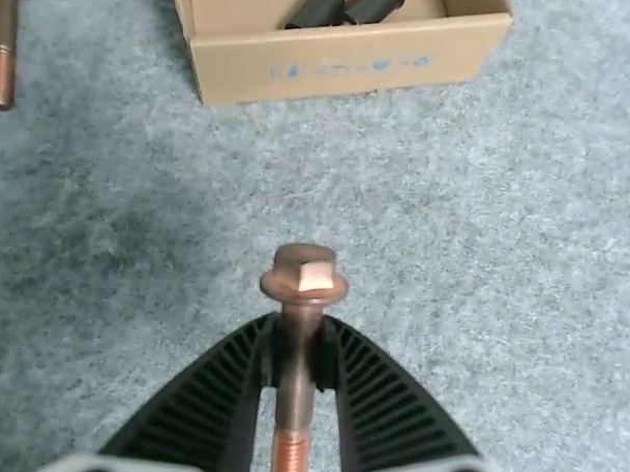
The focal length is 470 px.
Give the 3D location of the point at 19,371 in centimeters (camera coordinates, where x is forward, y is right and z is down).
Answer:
(20.2, -12.6, 5.8)

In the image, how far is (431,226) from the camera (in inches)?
9.59

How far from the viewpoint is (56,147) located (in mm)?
228

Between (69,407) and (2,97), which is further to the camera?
(2,97)

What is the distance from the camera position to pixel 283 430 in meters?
0.114

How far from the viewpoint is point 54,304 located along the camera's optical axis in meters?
0.210

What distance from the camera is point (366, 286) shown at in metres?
0.231

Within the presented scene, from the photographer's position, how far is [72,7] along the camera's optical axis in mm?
247

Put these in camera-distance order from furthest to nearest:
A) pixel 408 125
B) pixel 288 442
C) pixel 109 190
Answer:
pixel 408 125 > pixel 109 190 > pixel 288 442

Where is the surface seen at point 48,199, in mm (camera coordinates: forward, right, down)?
(221, -124, -17)

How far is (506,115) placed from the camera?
267 millimetres

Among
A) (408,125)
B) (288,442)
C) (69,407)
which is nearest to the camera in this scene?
(288,442)

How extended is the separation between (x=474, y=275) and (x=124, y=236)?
0.571ft

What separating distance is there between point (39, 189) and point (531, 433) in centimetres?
26.1

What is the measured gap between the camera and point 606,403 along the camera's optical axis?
0.233 m

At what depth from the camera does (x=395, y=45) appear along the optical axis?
0.727 feet

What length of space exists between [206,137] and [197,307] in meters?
0.086

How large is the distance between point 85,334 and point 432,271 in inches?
6.54

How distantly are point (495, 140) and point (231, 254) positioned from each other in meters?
0.159

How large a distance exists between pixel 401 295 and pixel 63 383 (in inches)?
6.20

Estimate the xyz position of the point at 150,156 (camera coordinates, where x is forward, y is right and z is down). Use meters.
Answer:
(0.232, -0.081, -0.039)

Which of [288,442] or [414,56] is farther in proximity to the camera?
[414,56]

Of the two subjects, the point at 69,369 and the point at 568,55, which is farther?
the point at 568,55
